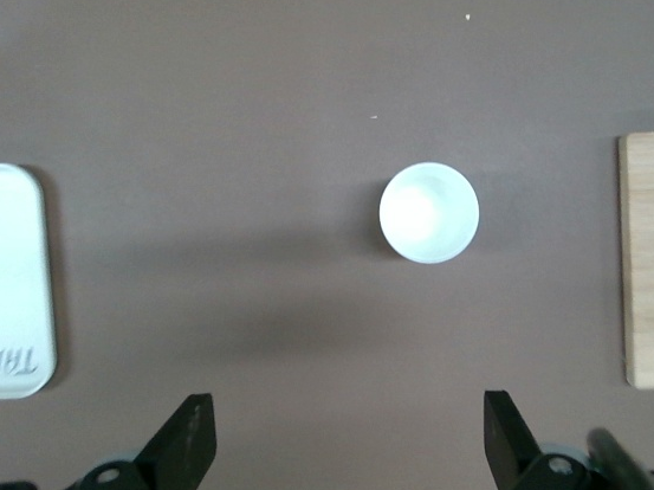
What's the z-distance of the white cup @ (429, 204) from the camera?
Looks like 39.9 cm.
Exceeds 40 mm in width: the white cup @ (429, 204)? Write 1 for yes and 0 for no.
1
